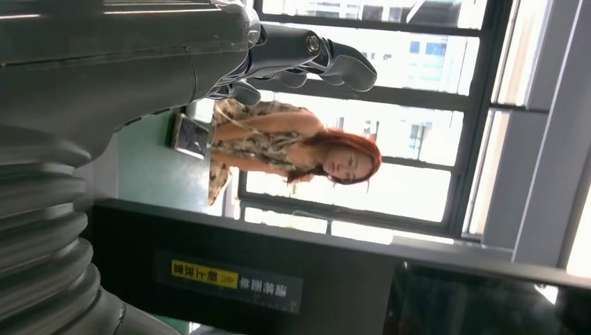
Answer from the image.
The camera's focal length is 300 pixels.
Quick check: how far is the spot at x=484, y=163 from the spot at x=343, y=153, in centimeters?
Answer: 227.4 cm
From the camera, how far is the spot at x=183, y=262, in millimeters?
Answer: 414 mm
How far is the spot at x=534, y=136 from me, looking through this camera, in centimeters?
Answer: 272.1 cm
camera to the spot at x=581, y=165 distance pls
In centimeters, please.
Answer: 251.8 cm
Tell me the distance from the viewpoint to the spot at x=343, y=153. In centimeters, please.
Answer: 131.8 cm
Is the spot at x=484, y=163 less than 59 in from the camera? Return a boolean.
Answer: false
